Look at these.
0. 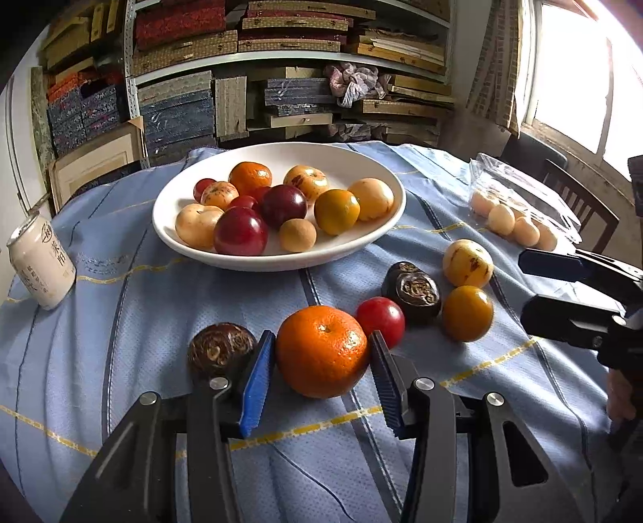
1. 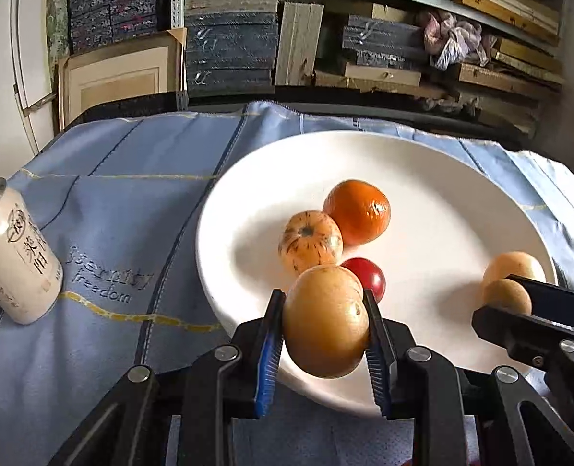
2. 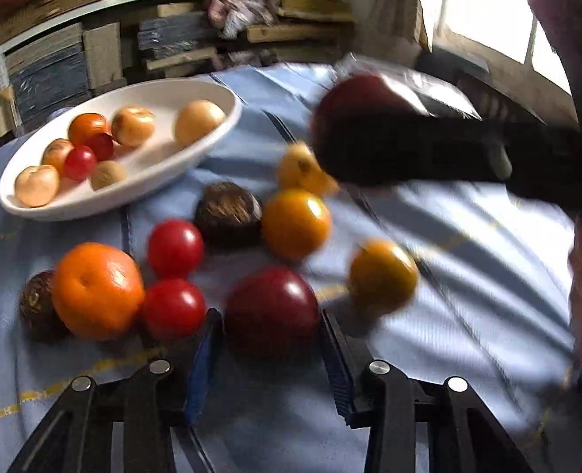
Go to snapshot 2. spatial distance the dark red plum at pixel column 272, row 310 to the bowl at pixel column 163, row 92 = 31.4 centimeters
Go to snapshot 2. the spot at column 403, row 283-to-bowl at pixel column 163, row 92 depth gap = 16.8 centimeters
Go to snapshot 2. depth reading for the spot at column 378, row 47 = 124.5 centimeters
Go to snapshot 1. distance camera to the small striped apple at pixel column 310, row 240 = 17.0 centimeters
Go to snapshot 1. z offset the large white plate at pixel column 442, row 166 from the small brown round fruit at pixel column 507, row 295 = 14.3 centimeters
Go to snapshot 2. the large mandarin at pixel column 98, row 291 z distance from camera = 8.8 centimeters
